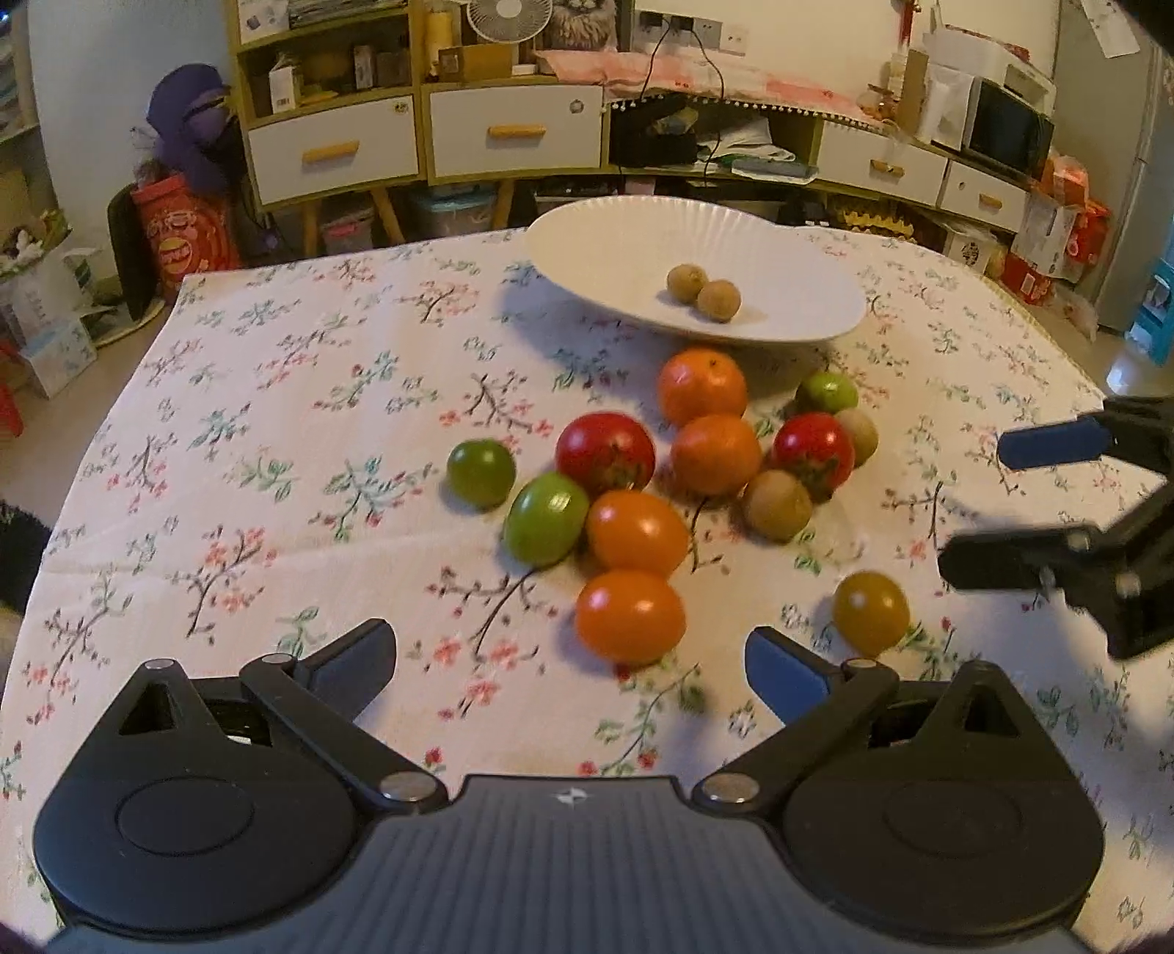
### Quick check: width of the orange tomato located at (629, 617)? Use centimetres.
3 centimetres

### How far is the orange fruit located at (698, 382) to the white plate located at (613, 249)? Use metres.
0.17 metres

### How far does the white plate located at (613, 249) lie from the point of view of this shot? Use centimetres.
34 centimetres

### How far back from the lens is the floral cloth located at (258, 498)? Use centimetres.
22 centimetres

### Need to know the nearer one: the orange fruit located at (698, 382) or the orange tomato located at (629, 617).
The orange tomato

